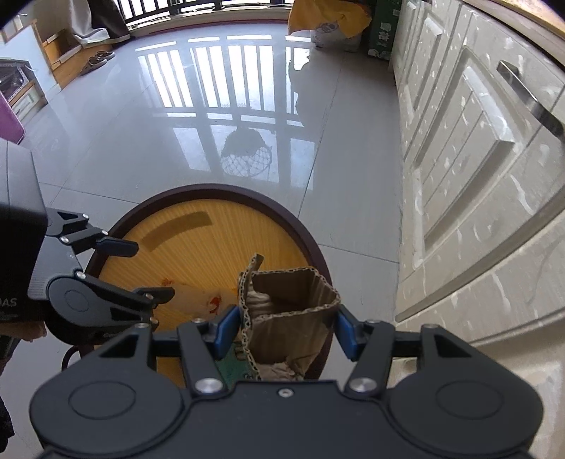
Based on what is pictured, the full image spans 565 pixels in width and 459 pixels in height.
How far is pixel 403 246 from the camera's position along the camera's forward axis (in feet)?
1.465

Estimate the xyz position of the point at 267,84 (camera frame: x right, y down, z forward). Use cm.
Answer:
(-7.7, -58.3, 82.2)

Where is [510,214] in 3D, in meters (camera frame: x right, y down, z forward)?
(0.171, -0.025, 0.148)

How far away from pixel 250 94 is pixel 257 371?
906 millimetres

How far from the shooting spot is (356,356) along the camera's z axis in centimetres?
9.1

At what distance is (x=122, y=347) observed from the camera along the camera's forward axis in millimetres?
73

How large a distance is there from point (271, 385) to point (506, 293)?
18.0 centimetres

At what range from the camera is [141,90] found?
0.875 metres

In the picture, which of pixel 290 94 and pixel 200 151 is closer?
pixel 200 151

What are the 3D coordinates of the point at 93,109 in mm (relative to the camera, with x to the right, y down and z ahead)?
(-914, -638, 851)

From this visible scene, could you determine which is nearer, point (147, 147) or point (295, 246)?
point (295, 246)

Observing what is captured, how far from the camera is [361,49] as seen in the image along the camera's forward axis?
0.952 meters

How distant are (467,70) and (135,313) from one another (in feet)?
1.439

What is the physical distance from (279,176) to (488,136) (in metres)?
0.475

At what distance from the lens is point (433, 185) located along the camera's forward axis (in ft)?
1.096

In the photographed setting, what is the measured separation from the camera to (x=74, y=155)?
0.697 meters

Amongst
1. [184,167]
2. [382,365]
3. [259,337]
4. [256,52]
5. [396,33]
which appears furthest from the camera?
[256,52]

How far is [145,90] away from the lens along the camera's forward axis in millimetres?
872

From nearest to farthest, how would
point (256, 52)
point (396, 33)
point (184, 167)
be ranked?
point (184, 167) → point (396, 33) → point (256, 52)

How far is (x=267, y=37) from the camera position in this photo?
1.091 meters

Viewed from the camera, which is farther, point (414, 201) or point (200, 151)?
point (200, 151)

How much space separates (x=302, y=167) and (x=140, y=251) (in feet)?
1.458

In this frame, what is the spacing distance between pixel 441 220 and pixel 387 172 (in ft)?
1.172
